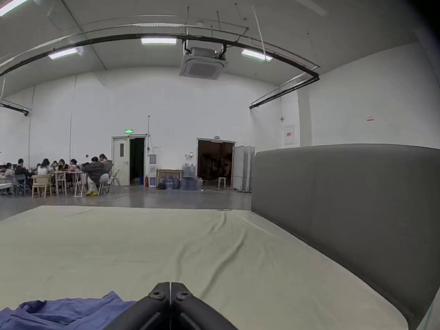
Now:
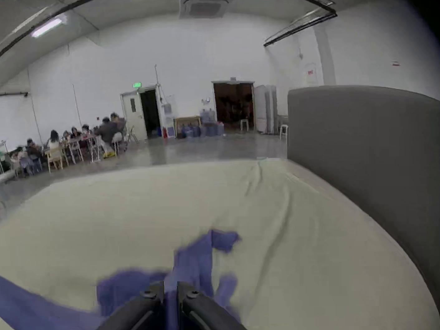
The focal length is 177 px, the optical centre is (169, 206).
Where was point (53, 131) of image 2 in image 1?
[45, 158]
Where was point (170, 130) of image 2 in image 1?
[152, 180]
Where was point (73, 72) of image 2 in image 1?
[74, 105]
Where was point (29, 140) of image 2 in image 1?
[20, 160]
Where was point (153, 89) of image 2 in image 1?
[142, 138]
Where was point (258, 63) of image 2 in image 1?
[242, 124]
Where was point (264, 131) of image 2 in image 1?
[239, 189]
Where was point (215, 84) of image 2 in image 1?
[200, 141]
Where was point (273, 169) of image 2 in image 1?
[235, 217]
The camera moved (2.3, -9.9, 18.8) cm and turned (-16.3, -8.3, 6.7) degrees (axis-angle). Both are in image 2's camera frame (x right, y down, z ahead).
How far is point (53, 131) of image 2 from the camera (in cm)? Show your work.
In image 1: (45, 158)
Lens distortion: too large to triangulate
Depth by eye ≈ 416.7 cm
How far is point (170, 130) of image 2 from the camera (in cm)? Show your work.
In image 1: (152, 180)
Lens distortion: small
Corrected for the turn = (152, 180) rotated by (16.3, 8.3, -6.7) degrees = (171, 126)
Shift in y = 126 − 130 = -4 px, too small to triangulate
Depth by eye ≈ 621.8 cm
